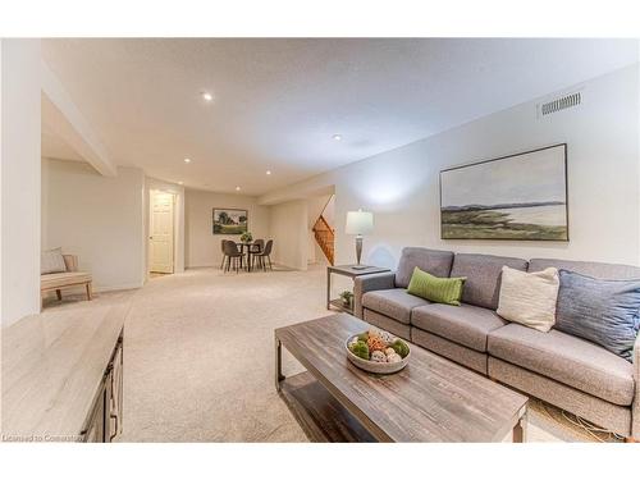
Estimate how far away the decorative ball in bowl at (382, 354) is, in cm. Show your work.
Edge pixels: (345, 351), (410, 351)
Real span ≈ 33.2 cm
Span in the image = 410 − 345 = 65 px
Focal length ≈ 240 px
Depth = focal length × real span / span in the image = 240 × 33.2 / 65 = 122.6 cm
